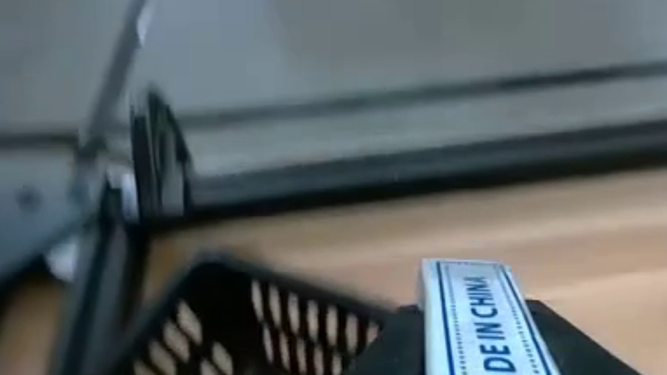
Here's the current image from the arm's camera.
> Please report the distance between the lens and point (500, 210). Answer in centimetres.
25.5 centimetres
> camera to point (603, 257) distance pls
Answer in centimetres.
22.8 centimetres
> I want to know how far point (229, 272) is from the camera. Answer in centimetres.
19.1 centimetres
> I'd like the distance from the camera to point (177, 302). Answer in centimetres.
18.6 centimetres
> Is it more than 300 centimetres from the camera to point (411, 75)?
No
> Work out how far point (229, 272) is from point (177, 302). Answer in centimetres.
1.8 centimetres
